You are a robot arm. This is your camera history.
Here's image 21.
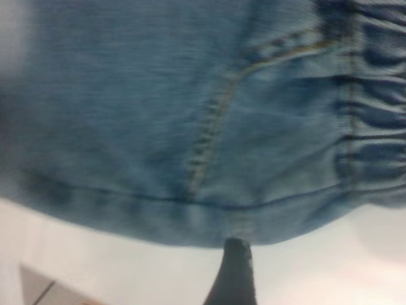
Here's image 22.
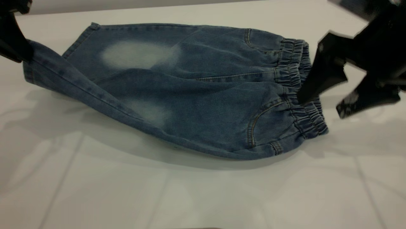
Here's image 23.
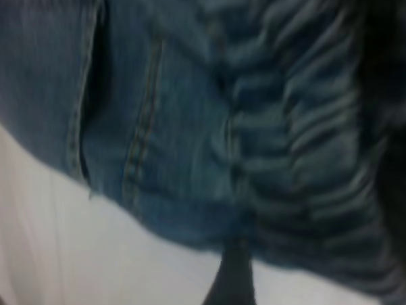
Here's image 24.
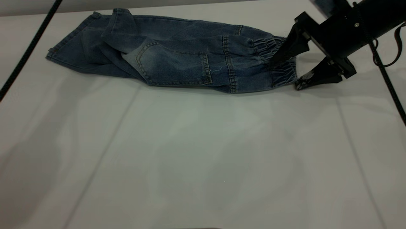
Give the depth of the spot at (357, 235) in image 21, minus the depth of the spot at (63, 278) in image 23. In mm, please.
-243 mm

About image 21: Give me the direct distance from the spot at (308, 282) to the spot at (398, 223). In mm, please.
64 mm

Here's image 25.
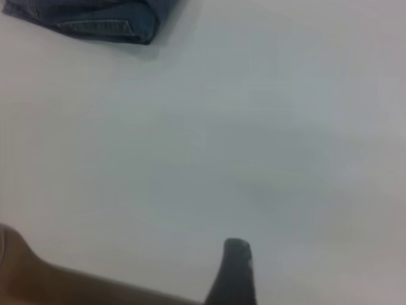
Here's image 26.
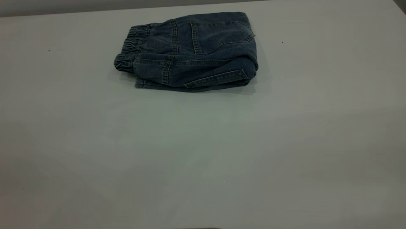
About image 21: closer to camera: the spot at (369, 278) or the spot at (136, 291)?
the spot at (369, 278)

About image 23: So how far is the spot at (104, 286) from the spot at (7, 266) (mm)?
278 mm

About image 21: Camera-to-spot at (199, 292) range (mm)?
281 mm

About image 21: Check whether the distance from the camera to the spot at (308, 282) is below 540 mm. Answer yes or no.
yes

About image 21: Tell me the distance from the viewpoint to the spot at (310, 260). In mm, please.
235 mm

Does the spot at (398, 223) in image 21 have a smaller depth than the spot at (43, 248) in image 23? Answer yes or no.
yes

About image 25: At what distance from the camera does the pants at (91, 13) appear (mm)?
533 mm

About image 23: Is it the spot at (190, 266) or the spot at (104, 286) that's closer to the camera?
the spot at (190, 266)

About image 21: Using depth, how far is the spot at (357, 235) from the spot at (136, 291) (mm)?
174 mm

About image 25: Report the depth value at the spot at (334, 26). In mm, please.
545 mm

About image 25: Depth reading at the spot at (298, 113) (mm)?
488 mm

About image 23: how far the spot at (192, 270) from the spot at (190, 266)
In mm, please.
3 mm

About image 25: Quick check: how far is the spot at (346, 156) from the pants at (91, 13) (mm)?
361 mm

